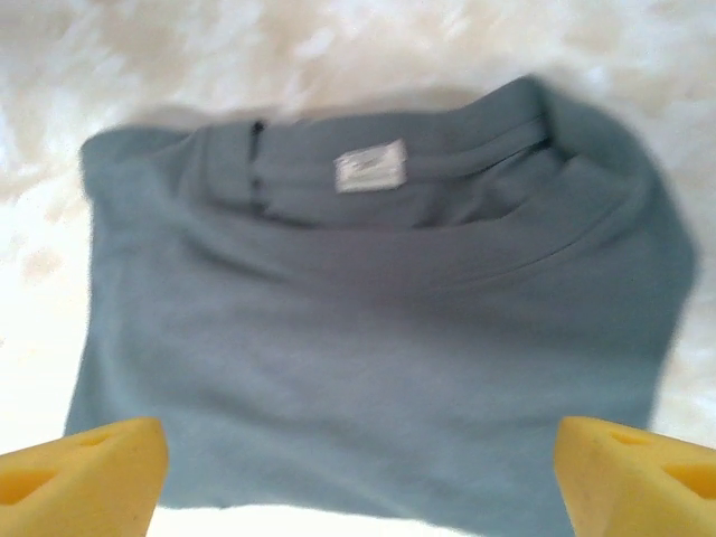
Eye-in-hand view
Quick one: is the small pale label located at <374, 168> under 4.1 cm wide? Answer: Yes.
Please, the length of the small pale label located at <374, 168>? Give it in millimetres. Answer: 28 mm.
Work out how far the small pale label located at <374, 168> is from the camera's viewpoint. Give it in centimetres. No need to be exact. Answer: 18 cm.
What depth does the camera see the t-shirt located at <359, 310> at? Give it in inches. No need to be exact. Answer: 7 in.
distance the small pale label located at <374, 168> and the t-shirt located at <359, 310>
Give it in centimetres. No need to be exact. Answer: 6 cm.
